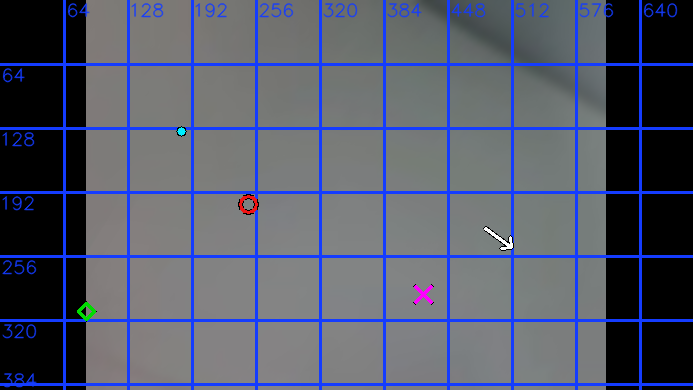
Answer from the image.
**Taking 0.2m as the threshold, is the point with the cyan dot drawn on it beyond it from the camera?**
Yes.

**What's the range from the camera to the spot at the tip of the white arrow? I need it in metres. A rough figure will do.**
0.57m.

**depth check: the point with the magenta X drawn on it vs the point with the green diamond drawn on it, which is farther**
The point with the magenta X drawn on it.

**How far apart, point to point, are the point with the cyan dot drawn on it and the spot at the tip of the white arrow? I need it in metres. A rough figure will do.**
0.26m.

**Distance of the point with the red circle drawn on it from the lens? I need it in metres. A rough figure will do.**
0.43m.

